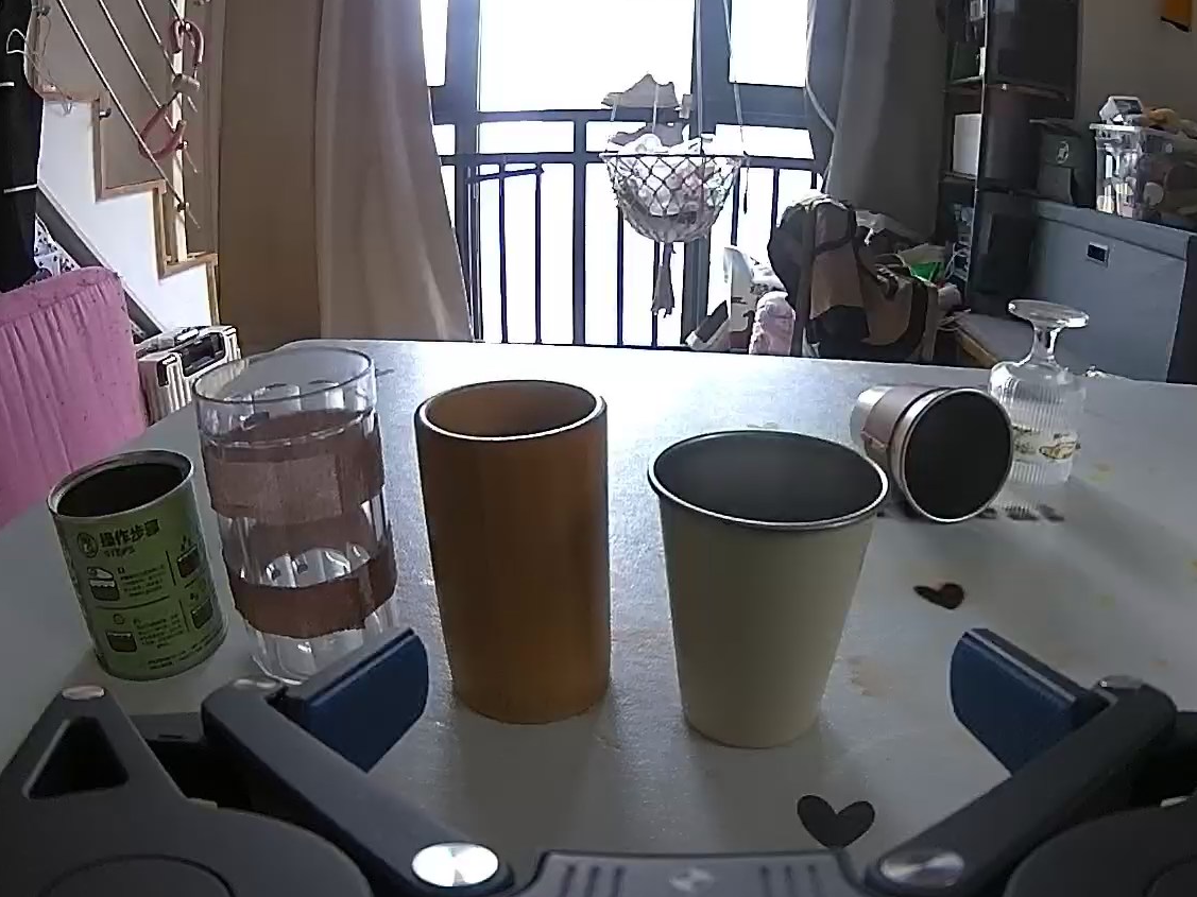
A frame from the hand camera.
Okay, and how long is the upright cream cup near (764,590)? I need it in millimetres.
122 millimetres
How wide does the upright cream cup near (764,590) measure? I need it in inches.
2.6 inches
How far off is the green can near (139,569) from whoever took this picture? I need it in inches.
10.8 inches
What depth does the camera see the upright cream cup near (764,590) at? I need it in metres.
0.250 metres
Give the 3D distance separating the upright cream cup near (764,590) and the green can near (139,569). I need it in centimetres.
25.6 centimetres
